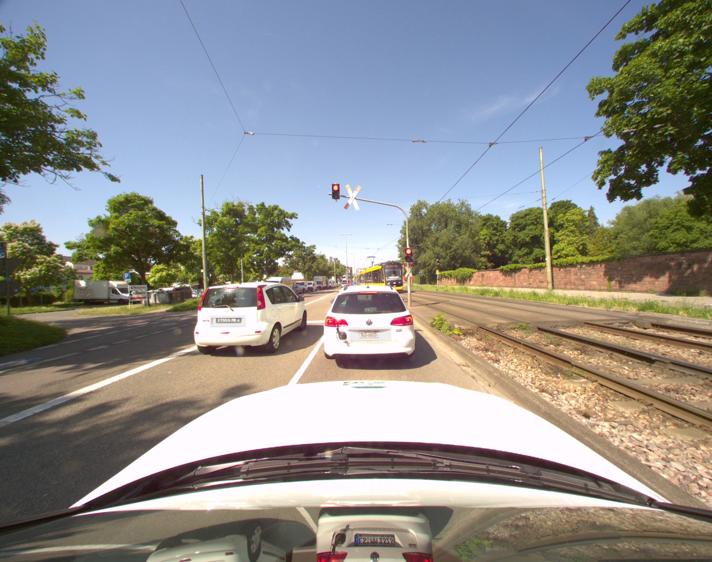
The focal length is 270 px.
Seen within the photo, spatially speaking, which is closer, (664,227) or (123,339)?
(123,339)

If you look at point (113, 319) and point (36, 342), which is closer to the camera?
point (36, 342)

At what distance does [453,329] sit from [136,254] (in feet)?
100

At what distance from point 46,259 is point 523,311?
43.3 meters

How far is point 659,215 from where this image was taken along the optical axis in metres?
51.8

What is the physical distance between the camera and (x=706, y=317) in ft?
22.7

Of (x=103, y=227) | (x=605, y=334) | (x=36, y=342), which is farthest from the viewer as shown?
(x=103, y=227)

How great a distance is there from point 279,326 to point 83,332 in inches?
436

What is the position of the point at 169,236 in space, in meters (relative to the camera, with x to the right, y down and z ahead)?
(-17.00, -3.75, 23.63)

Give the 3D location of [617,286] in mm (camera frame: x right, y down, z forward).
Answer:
(14794, 388, 15345)

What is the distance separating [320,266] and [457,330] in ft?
194

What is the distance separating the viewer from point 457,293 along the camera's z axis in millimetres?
22935

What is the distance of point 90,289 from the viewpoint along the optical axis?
3406 cm

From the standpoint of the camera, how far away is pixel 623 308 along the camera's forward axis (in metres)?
8.99

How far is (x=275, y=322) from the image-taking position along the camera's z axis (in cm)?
577

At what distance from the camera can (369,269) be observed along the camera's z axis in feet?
122

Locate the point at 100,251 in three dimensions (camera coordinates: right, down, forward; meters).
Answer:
(-19.86, -2.10, 20.29)

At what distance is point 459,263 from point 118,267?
54782 mm

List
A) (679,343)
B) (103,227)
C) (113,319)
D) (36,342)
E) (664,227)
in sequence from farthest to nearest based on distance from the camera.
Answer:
(664,227) → (103,227) → (113,319) → (36,342) → (679,343)

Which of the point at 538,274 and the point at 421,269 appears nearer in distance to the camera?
the point at 538,274

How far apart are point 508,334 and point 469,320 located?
92.9 inches

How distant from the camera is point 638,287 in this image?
14.2 metres

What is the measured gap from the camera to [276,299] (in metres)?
6.16
